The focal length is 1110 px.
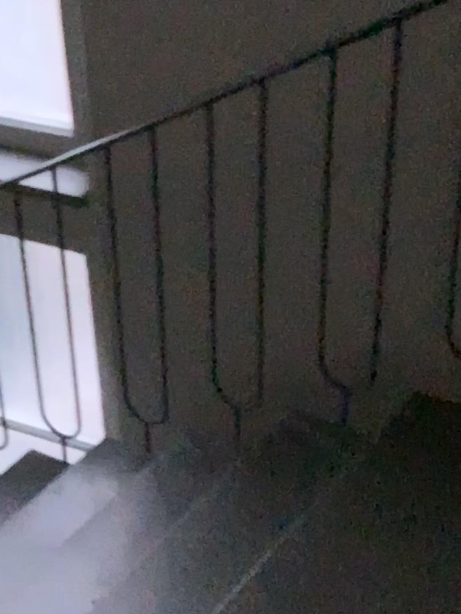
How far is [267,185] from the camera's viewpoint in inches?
111

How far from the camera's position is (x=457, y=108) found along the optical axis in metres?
2.42

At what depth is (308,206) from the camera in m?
2.81

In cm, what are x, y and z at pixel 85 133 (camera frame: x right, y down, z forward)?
(-41, -49, 314)

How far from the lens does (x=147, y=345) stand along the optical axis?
316 cm

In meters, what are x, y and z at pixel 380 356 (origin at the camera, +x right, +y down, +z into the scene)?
(0.39, 0.13, 2.89)

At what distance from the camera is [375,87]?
2.58 meters

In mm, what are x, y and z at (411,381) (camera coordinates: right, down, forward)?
(477, 197, 2899)

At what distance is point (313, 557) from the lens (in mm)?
1943

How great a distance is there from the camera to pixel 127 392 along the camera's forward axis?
3195mm

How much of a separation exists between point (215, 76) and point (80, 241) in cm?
78

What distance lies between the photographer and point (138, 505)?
2.50m

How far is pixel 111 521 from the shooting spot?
2.50m
